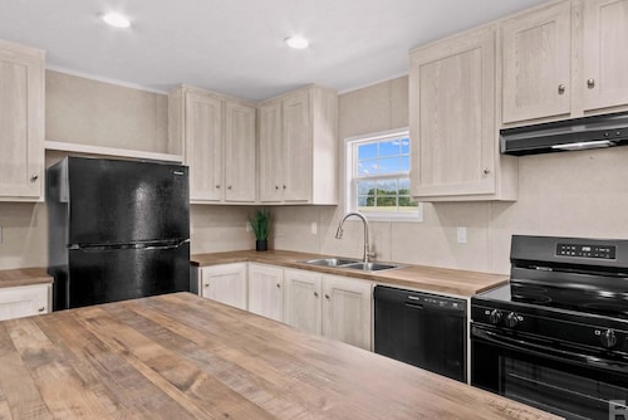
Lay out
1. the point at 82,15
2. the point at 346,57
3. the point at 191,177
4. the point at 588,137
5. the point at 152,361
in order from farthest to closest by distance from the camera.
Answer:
the point at 191,177 > the point at 346,57 > the point at 82,15 > the point at 588,137 > the point at 152,361

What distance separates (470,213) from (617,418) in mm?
1491

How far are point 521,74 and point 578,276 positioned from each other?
3.79 feet

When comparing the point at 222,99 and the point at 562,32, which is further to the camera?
the point at 222,99

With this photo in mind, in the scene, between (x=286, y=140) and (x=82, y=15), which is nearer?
(x=82, y=15)

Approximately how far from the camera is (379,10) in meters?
2.26

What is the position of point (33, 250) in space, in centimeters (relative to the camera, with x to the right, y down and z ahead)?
(-213, 31, 319)

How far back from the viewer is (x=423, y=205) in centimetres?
309

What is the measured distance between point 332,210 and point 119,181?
1.83 m

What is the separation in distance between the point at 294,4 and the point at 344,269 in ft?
5.72

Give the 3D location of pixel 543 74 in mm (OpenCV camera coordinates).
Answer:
(1255, -739, 2112)

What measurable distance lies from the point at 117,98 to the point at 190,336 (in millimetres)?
3022

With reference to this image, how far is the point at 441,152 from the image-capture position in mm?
2596

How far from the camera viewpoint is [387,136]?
3.40 metres

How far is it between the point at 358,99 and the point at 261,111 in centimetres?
106

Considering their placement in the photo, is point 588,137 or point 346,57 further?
point 346,57

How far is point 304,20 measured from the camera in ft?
7.88

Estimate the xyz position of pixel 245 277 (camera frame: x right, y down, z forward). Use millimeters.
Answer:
(-619, 613, 3712)

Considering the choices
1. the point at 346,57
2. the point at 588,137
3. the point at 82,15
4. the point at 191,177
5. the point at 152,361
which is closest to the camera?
the point at 152,361

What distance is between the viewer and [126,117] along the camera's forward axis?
3.67m

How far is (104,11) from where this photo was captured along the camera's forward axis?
7.71 ft

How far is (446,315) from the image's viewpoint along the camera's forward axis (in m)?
2.20

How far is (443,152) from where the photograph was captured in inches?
102
